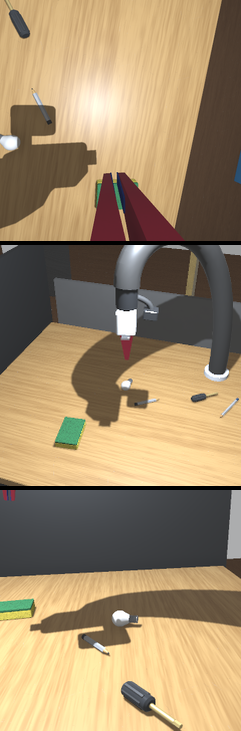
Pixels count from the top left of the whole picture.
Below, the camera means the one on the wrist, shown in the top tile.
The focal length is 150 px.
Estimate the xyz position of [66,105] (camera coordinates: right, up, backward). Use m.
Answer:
(-0.130, 0.035, -0.348)

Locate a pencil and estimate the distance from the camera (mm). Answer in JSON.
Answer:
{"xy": [41, 107], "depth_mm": 325}

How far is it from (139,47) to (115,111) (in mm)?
171

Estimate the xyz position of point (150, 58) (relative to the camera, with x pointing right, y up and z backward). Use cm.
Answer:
(7.5, 15.7, -39.5)

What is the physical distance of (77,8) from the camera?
0.340 meters

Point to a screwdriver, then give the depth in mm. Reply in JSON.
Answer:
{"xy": [18, 21], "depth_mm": 291}

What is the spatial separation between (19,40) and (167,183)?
0.512 metres

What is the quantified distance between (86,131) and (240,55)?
1803 millimetres

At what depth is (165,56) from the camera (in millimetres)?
405

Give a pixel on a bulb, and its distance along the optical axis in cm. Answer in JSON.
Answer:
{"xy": [7, 141], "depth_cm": 29.2}

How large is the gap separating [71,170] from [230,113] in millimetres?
1686

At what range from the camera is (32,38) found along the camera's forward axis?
0.319 m

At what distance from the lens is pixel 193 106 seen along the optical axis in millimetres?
437

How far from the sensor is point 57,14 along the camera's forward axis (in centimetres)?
33.0

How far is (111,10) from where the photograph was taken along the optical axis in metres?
0.361

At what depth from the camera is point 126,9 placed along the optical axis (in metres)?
0.370

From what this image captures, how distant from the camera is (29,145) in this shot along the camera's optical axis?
333mm
